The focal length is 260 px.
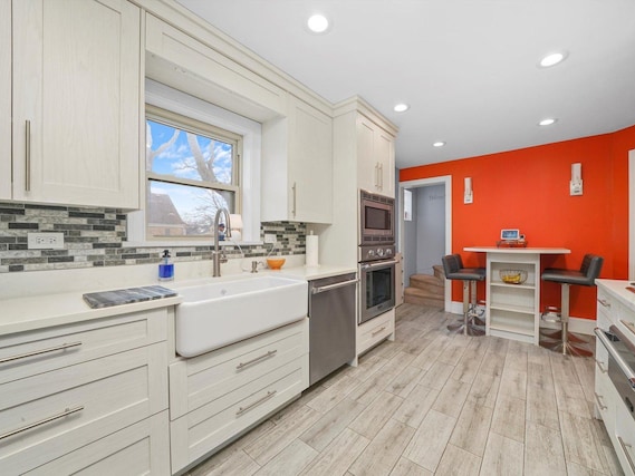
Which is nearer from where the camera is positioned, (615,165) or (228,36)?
(228,36)

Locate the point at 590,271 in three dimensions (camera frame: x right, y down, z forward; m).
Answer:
(2.62, 0.32, 2.30)

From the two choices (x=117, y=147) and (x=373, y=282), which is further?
(x=373, y=282)

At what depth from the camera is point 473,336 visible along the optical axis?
2987 millimetres

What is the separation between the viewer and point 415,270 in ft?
17.7

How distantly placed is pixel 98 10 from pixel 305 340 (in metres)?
2.13

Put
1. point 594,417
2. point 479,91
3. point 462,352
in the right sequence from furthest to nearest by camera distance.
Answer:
point 462,352 → point 479,91 → point 594,417

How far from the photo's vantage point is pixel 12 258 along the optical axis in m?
1.28

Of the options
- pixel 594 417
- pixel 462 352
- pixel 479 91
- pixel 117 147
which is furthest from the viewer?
pixel 462 352

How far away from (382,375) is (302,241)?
57.2 inches

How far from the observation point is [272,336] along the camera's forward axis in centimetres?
164

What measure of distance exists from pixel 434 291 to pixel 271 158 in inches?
143

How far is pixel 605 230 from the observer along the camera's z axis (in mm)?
2856

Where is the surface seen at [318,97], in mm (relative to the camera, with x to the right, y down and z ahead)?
(23, -1294, 2347)

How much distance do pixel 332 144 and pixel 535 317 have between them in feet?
9.55

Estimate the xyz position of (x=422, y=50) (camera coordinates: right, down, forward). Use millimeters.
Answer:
(723, -1278, 1701)

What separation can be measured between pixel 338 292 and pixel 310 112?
162 cm

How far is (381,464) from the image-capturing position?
4.34ft

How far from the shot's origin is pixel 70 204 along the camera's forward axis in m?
1.21

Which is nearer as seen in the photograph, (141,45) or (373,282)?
(141,45)

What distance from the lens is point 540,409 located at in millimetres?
1683

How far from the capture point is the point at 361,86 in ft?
7.12

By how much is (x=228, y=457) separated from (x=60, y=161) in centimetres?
167
